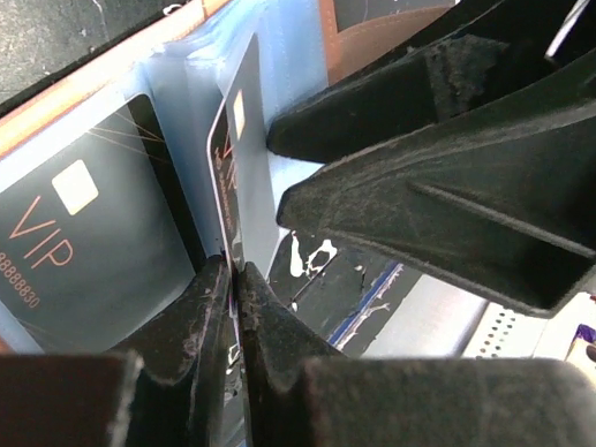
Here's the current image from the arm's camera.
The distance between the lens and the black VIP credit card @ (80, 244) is five inches.
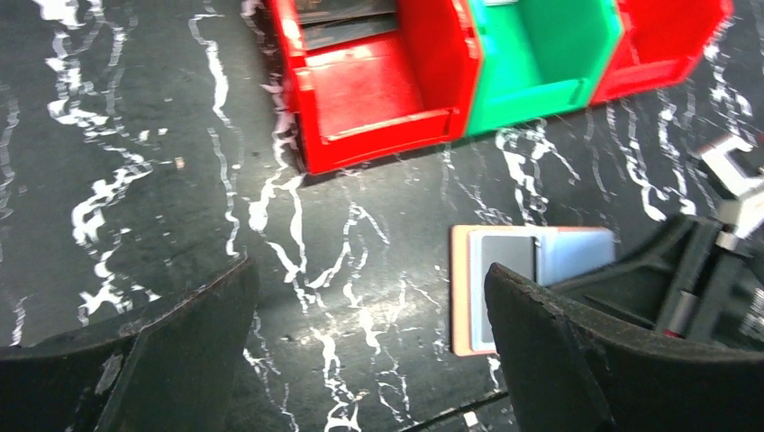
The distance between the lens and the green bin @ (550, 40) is thirteen inches.
